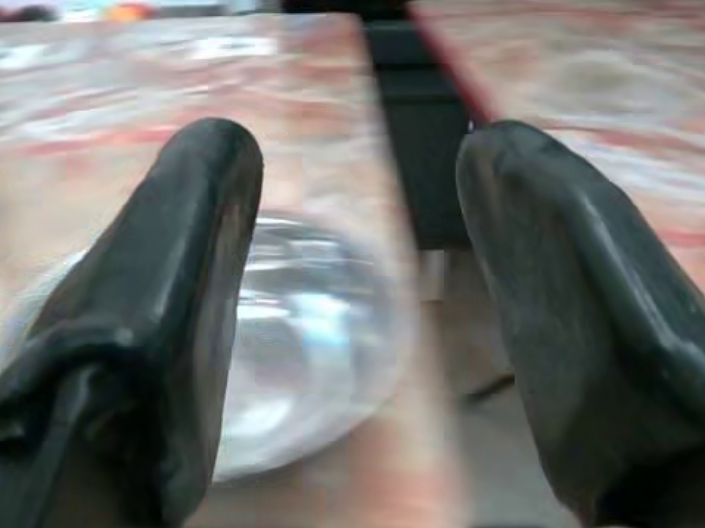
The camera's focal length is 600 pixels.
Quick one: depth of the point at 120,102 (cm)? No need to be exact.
52 cm or so.
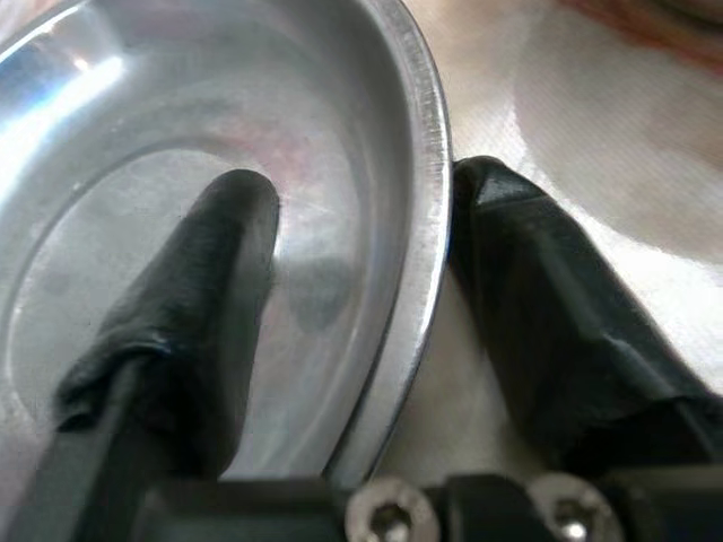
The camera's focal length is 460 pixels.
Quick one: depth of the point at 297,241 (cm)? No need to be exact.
11 cm or so.
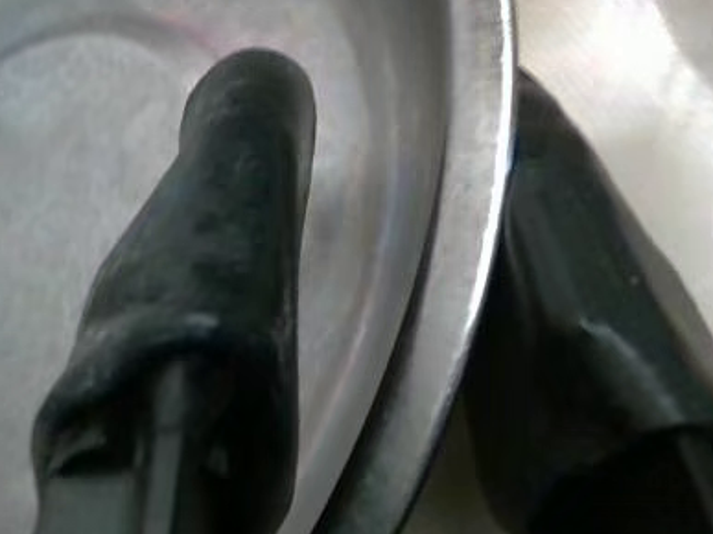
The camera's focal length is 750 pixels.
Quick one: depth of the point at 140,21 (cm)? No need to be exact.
14 cm or so.
